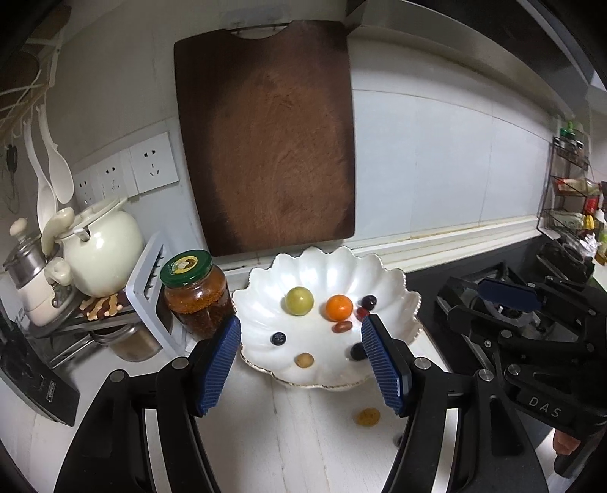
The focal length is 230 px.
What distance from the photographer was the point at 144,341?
309 mm

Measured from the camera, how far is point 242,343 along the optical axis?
0.291 m

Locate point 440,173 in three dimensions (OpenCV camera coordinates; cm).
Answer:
(30.0, -18.2, 41.2)

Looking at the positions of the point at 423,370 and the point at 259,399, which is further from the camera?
the point at 259,399

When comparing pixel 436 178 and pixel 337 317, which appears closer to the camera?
pixel 337 317

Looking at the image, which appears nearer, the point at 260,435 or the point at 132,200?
the point at 260,435

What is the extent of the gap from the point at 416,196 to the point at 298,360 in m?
0.390

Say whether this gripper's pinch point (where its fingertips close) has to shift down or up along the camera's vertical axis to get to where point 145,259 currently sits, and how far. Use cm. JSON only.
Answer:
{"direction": "up", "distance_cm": 3.2}

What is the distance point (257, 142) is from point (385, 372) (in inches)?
13.17

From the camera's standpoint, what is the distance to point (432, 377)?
6.4 centimetres

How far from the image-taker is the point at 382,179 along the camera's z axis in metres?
0.407

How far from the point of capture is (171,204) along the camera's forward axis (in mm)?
366

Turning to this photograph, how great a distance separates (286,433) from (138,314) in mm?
243

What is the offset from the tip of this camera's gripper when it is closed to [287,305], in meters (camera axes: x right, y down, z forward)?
(-0.021, 0.045, 0.250)

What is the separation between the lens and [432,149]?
1.253 ft

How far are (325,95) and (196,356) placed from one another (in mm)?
358

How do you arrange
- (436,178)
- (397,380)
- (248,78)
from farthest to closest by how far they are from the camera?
(436,178) → (248,78) → (397,380)

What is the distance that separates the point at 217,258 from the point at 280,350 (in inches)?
8.86

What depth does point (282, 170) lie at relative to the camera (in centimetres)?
34.3

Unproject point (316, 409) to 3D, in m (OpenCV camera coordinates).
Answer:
(0.020, 0.198, 0.258)

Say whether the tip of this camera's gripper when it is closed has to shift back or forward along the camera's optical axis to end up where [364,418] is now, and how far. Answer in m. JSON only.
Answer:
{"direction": "forward", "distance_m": 0.091}

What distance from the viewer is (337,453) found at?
0.202m

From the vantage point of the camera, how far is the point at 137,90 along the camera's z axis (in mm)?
238

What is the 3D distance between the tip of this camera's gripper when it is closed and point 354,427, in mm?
213

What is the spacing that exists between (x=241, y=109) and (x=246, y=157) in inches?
3.03

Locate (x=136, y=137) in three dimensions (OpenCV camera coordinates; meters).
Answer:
(-0.280, -0.205, 0.283)

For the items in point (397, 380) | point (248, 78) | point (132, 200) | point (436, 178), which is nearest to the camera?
point (397, 380)
